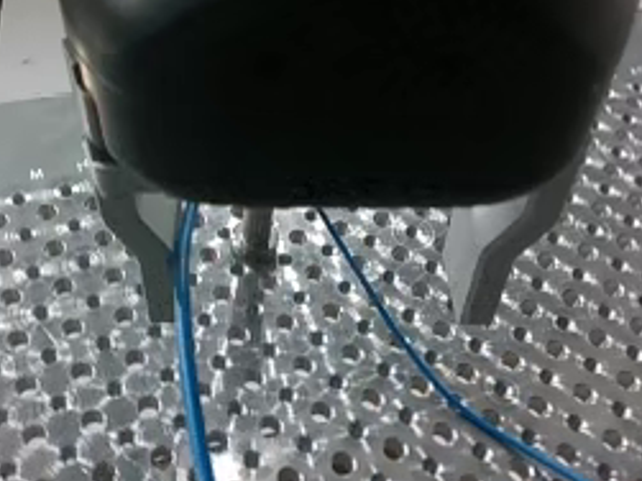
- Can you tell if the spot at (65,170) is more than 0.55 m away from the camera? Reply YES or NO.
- NO
